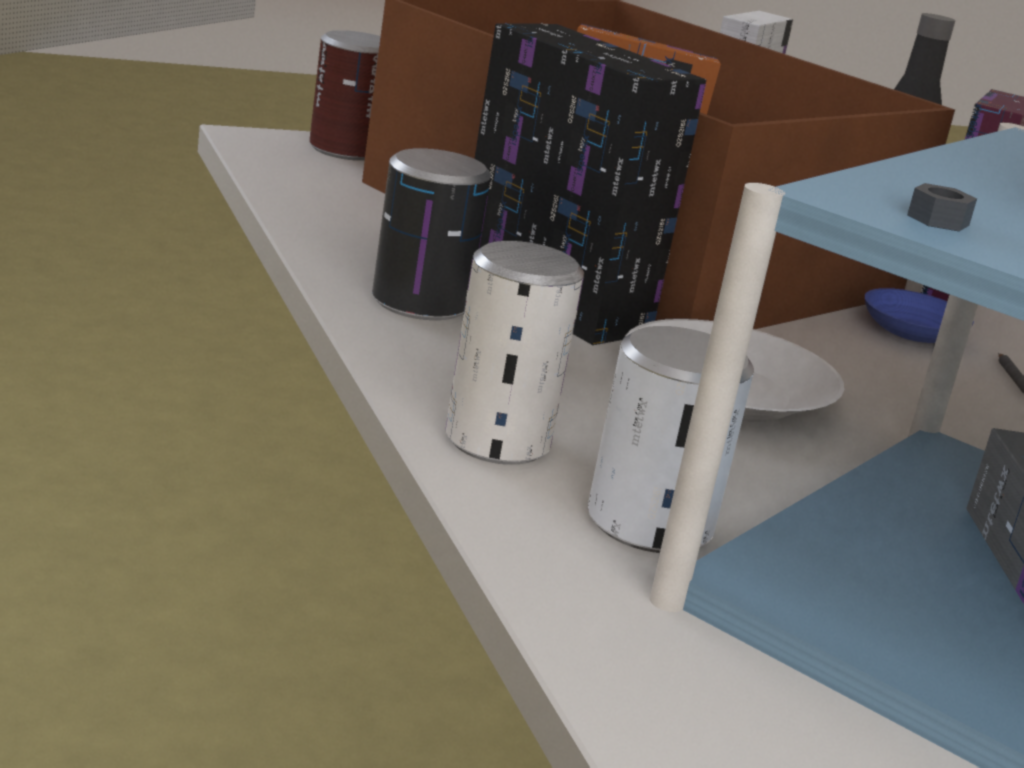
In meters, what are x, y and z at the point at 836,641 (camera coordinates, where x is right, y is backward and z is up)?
(0.161, -0.758, -0.128)

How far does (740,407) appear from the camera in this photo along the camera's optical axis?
32.50 inches

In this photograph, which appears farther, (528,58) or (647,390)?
(528,58)

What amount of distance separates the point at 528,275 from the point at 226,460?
6.816ft

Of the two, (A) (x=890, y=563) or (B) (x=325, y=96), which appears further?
(B) (x=325, y=96)

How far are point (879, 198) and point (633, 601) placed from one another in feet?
0.790

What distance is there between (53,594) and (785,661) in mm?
1825

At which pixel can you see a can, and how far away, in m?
(655, 435), 0.817 m

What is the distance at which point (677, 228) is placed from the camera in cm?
113.8

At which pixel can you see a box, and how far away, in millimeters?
[588,163], 1095 millimeters

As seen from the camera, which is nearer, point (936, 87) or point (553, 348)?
point (553, 348)

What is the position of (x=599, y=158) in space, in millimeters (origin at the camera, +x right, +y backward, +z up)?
(62, -1086, 161)

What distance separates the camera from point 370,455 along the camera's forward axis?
297.8cm

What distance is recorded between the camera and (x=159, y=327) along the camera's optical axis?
11.099ft

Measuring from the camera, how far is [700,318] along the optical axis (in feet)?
3.781

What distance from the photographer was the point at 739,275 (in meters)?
0.719

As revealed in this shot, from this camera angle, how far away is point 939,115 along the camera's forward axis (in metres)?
1.273

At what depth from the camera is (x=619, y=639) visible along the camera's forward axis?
29.90 inches

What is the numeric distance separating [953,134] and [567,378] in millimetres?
6146
